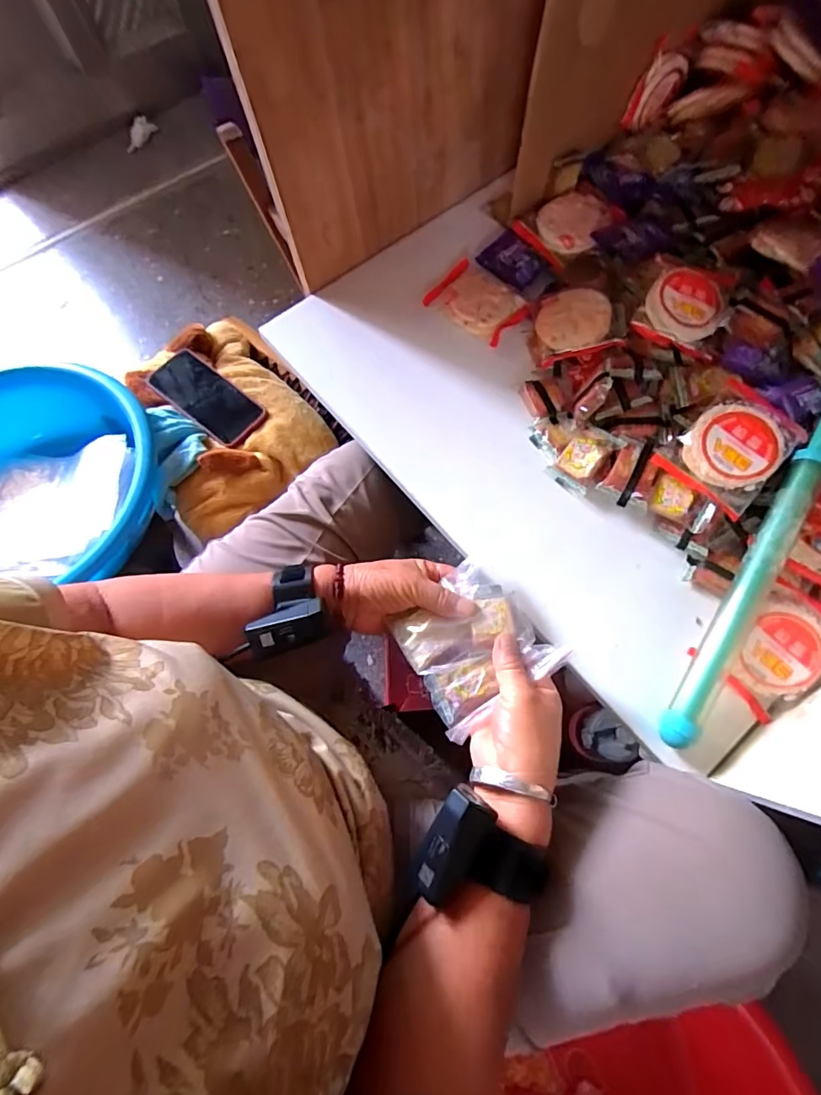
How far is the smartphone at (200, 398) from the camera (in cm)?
65.0
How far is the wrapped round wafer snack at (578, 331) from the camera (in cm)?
54.2
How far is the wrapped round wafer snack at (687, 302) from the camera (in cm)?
50.0
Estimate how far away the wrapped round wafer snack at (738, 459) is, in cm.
44.9
